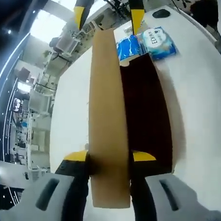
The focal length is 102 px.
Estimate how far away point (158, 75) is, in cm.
29.0
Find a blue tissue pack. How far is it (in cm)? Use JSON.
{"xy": [149, 43], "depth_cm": 27.0}
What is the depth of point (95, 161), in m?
0.093
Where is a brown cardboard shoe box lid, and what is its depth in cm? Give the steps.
Pixel: (107, 120)
Opposite edges: (88, 119), (126, 118)
Span in pixels = sqrt((126 - 88)^2 + (119 - 118)^2) = 38 px
Physical span: about 4.2 cm
Depth = focal length * physical span / span in pixels = 102 * 4.2 / 38 = 11.3 cm
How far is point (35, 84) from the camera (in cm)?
269.1
